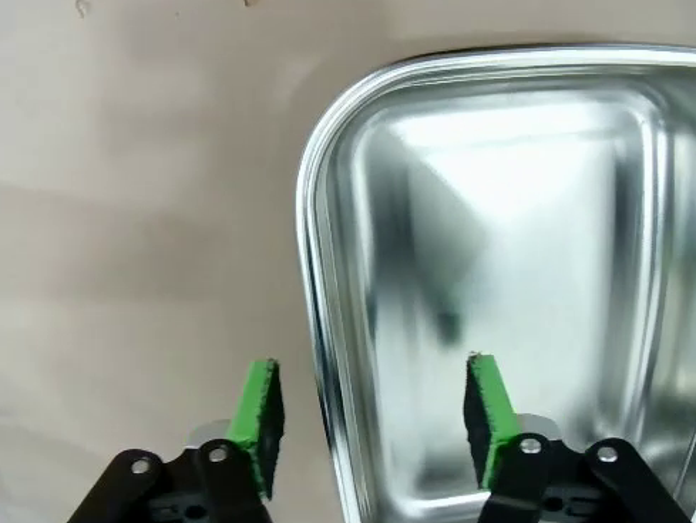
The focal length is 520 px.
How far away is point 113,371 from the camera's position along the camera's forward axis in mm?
178

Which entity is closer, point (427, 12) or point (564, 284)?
point (427, 12)

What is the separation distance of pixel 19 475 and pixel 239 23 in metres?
0.227

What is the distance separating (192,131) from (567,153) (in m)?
0.116

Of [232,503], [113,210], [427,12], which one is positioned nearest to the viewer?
[232,503]

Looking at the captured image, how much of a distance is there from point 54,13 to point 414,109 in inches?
4.69

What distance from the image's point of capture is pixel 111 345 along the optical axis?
0.571 feet

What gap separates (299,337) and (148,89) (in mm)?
94

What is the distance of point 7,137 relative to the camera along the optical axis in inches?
5.77

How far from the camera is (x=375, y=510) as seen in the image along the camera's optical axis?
19.2cm

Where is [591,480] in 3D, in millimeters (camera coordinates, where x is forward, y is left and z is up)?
(90, -49, -45)

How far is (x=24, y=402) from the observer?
0.607 feet

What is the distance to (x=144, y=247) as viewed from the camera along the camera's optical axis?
0.161m

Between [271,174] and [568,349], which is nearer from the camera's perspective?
[271,174]

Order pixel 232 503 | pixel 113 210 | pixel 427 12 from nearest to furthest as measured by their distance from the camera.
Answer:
pixel 232 503, pixel 427 12, pixel 113 210

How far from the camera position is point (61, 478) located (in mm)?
200

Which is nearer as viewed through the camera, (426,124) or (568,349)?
(426,124)

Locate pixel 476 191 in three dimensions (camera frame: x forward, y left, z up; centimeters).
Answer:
(15.4, -3.9, 2.1)

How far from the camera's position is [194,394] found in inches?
7.12

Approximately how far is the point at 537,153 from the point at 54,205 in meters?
0.159

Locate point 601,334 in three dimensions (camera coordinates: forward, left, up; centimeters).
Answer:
(17.3, -9.3, -2.7)

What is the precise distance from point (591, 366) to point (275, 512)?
0.143m

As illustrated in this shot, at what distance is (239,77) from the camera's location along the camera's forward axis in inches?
5.59
